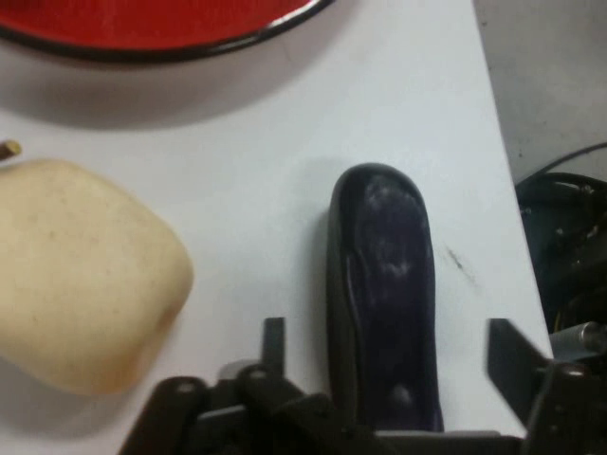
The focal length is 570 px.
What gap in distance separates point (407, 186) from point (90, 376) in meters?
0.134

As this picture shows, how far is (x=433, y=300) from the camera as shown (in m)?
0.222

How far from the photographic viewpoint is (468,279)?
249 mm

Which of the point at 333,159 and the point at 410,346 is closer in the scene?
the point at 410,346

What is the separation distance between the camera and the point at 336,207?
0.229 m

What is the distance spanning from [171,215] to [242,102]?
0.203 feet

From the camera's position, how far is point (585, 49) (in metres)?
1.011

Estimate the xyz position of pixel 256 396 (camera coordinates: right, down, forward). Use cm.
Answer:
(-1.0, 3.6, 12.0)

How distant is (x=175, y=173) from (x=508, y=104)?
2.755 ft

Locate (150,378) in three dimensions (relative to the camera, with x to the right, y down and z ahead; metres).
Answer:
(-0.060, 0.059, 0.225)

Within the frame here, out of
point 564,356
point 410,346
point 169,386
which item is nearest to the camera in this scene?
point 169,386

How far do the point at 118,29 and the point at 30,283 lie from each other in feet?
0.463

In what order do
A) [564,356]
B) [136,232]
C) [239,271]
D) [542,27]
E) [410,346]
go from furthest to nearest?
[542,27] > [564,356] > [239,271] > [410,346] > [136,232]

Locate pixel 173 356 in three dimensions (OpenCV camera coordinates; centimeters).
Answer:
(-5.2, 5.2, 22.8)

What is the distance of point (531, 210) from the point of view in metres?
0.717

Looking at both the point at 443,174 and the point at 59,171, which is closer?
the point at 59,171

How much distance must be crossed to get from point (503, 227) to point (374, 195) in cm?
7.0

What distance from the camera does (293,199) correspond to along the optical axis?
25.2 centimetres

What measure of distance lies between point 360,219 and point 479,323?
0.236 feet

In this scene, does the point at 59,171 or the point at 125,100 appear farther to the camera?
the point at 125,100

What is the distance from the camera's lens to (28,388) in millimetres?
220

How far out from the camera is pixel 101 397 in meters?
0.221

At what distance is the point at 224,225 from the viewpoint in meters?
0.246
